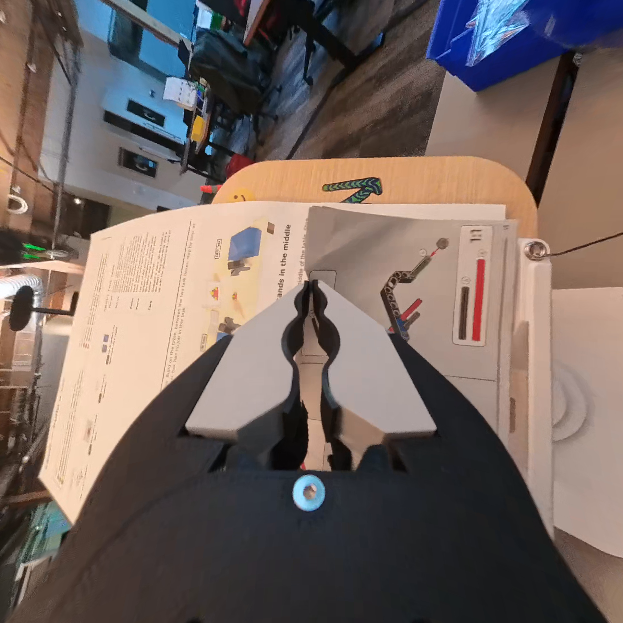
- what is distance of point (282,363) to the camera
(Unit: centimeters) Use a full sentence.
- The distance between the lens and point (282,363) is 8.3 centimeters.
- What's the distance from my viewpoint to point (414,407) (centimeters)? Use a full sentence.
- Seen from the camera, point (414,407) lies at a depth of 6.9 centimeters.
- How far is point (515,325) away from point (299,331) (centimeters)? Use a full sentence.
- The distance from point (515,325) to point (299,331) is 12.8 centimeters.
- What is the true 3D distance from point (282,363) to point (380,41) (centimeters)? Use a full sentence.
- Point (282,363) and point (380,41) are 242.3 centimeters apart.
